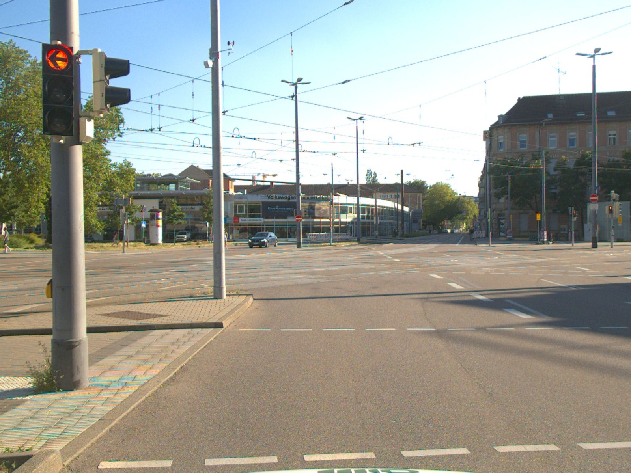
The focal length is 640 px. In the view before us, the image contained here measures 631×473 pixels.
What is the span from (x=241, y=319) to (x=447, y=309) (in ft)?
14.9

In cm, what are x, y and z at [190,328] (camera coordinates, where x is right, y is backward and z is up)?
(-198, -1014, -138)

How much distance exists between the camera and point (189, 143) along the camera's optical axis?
28462 millimetres

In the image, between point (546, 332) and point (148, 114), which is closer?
point (546, 332)

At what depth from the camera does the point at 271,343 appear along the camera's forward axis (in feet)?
29.7

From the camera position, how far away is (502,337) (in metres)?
9.71

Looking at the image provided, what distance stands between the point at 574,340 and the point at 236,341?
5.04 metres

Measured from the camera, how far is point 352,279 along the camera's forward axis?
20.3 m

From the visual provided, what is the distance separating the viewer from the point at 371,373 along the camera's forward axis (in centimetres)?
709

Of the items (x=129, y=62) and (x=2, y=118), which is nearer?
(x=129, y=62)

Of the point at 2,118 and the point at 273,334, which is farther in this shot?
the point at 2,118

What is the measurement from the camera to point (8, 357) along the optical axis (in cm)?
823

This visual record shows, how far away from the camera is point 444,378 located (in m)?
7.05

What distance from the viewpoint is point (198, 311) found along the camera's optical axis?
1142 cm

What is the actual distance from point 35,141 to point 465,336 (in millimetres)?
61301

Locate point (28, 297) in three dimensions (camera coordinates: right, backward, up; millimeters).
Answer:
(-7106, -16024, -1430)

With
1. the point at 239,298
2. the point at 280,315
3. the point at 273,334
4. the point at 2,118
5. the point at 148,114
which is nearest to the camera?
the point at 273,334

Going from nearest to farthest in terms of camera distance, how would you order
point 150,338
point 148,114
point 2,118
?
1. point 150,338
2. point 148,114
3. point 2,118

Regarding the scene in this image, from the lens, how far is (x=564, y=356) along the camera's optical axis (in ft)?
27.0

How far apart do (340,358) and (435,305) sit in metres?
6.58

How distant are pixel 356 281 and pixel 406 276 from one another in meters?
2.72

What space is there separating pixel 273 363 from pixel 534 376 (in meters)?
3.01

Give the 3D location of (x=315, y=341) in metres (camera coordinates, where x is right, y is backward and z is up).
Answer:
(0.00, -9.22, -1.44)
